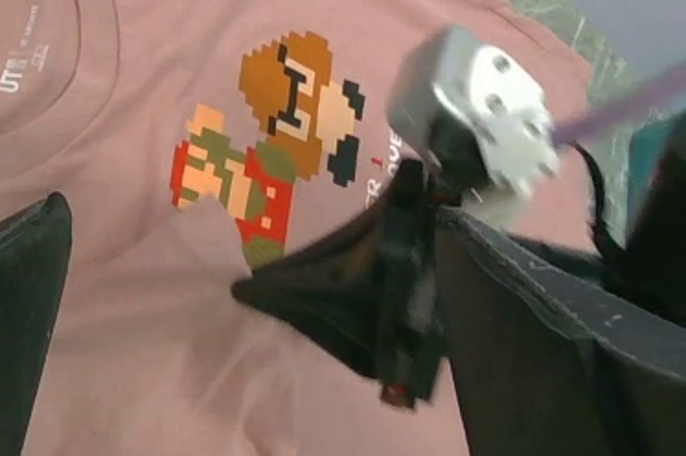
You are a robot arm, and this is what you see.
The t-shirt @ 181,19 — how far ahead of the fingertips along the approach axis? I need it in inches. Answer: 10 inches.
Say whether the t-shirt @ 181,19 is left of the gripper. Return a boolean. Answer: True
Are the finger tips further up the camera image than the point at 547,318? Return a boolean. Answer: True.
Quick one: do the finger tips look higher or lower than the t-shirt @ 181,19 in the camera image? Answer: Lower.
